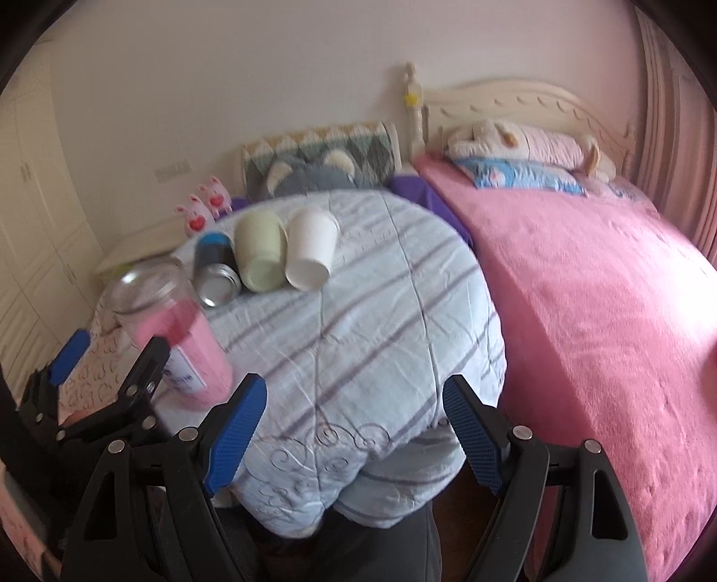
Q1. What distance is the pink bed @ x=581, y=291 from the camera at? Answer in centimeters. Leave out the unit.
A1. 47.9

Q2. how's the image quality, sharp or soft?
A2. Soft and a bit hazy

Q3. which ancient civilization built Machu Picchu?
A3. The Inca

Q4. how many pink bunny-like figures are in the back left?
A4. There are two of them.

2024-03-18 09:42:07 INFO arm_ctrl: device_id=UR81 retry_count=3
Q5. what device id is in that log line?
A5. The device id is UR81.

Q6. Could you tell me how far apart the spot at x=313, y=280 and the pink bed @ x=581, y=291 really are? Answer in centimeters. Leave out the unit.
A6. 59.7

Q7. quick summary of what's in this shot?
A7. A gripper with blue pads reaches over a quilted surface holding several cups and containers, with a pink-covered bed on the right and white cabinets on the left.

